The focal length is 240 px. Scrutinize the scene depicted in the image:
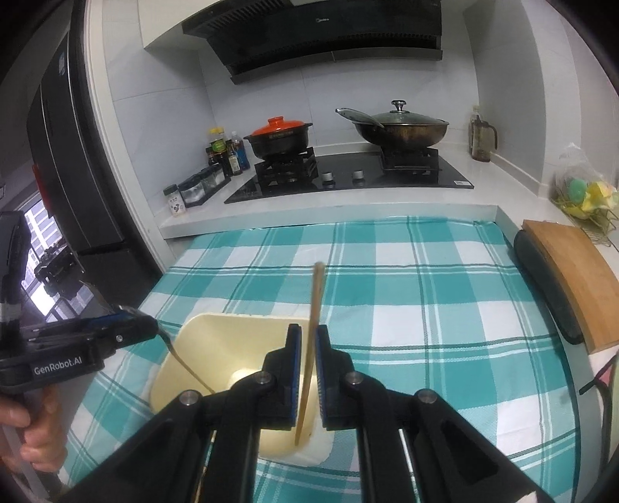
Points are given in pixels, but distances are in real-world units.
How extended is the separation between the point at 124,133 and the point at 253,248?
0.599m

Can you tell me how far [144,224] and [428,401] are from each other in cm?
84.5

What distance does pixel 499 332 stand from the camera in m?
0.257

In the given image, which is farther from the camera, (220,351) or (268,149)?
(268,149)

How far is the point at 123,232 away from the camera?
2.239ft

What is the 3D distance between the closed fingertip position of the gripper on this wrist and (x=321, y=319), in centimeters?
24.1

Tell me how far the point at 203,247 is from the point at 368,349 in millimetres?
522

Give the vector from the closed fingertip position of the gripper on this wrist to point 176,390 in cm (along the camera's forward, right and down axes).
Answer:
(7.1, -13.7, 9.4)

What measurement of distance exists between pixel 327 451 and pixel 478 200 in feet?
1.946

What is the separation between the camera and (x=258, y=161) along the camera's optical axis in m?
1.081

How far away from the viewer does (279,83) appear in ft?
2.668

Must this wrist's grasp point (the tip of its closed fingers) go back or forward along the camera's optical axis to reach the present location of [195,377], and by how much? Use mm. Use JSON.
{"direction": "forward", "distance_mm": 94}

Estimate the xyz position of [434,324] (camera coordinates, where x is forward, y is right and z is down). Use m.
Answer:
(0.307, 0.190, 0.083)

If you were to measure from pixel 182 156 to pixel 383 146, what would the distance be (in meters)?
0.756

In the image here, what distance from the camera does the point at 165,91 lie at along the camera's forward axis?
2.029ft

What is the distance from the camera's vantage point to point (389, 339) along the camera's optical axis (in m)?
0.309

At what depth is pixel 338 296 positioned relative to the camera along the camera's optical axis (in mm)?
394

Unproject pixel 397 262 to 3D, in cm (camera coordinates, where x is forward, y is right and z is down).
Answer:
(42.7, 17.4, -1.1)

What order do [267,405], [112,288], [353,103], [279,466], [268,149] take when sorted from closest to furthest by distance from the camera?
[267,405] → [279,466] → [268,149] → [353,103] → [112,288]

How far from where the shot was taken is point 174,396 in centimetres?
19.3

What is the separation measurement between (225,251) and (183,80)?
85.0cm

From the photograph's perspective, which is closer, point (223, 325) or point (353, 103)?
point (223, 325)

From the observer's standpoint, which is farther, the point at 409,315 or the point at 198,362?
the point at 409,315

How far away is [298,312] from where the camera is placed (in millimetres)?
384

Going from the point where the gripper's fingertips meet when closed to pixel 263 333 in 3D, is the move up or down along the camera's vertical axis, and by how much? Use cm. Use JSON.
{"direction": "down", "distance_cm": 3.0}

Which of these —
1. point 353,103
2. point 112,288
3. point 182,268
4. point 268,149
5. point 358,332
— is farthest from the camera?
point 112,288

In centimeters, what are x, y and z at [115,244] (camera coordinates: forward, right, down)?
(75.9, -79.4, -9.8)
